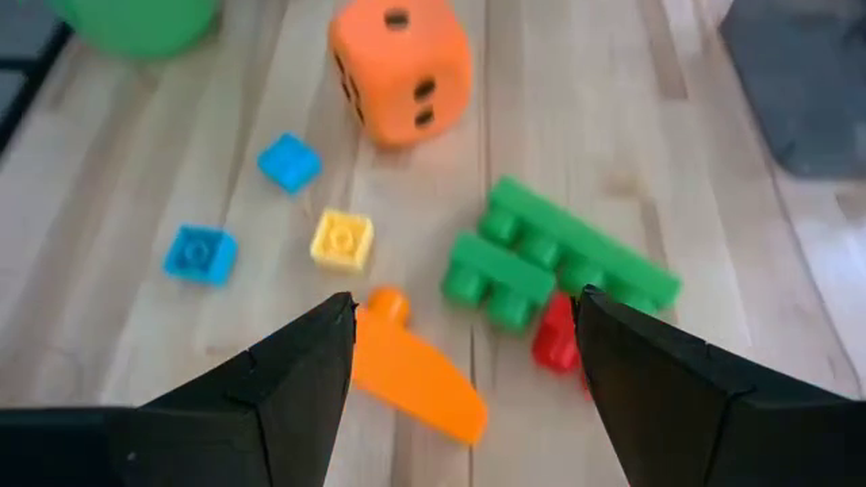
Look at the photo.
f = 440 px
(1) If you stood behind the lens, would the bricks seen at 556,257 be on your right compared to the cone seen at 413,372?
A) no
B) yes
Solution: B) yes
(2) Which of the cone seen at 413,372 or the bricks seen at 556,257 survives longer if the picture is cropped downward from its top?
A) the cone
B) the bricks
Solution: A) the cone
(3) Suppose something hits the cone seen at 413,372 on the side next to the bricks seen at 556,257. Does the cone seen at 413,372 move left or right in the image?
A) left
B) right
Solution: A) left
